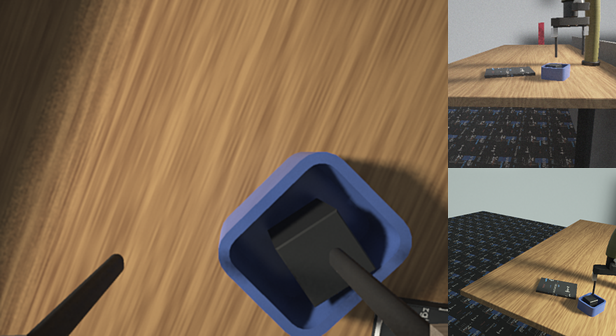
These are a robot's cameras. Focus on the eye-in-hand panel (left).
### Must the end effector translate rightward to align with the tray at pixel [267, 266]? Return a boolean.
True

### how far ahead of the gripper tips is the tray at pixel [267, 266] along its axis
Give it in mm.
72

